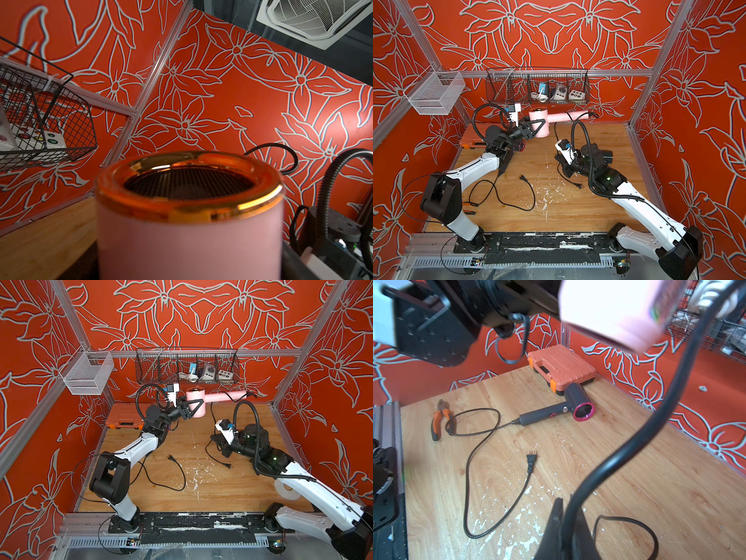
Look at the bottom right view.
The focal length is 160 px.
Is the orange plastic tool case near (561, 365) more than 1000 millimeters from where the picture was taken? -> No
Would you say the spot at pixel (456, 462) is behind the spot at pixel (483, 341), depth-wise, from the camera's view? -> No
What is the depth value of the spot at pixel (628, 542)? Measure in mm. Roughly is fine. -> 314 millimeters
